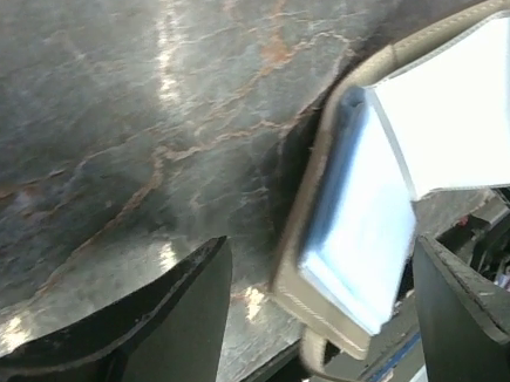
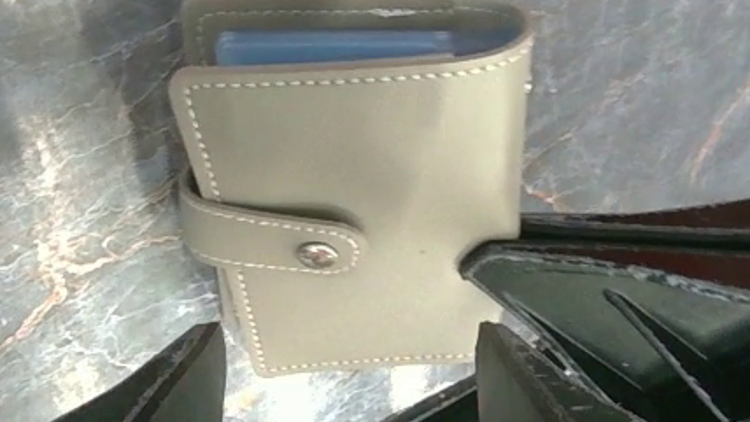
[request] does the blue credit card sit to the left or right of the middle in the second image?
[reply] left
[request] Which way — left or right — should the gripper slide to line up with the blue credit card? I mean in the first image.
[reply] right
